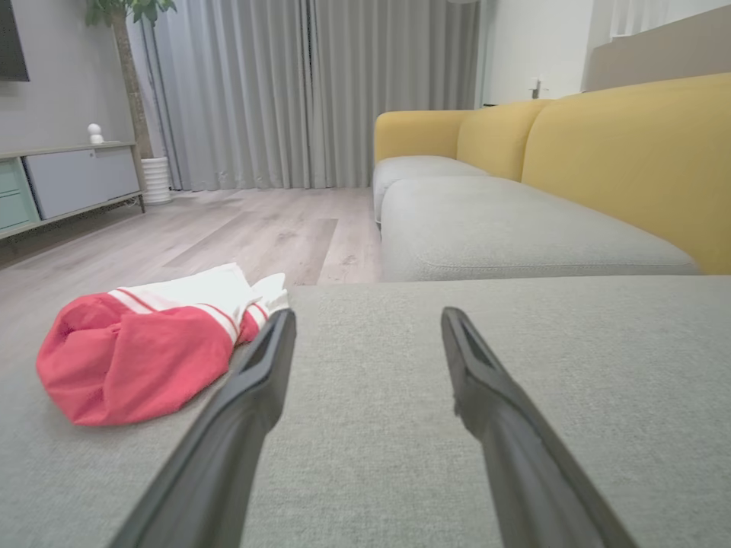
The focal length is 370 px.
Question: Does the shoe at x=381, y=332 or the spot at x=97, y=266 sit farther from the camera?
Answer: Not visible.

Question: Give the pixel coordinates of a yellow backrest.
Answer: x=679, y=167

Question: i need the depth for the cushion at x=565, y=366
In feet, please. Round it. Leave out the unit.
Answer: 1

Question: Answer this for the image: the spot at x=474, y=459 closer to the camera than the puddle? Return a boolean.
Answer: Not visible.

